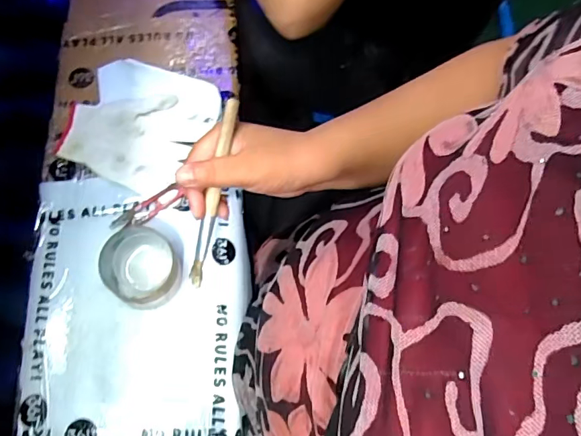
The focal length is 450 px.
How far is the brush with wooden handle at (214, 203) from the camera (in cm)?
36.8
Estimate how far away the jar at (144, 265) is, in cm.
50.8
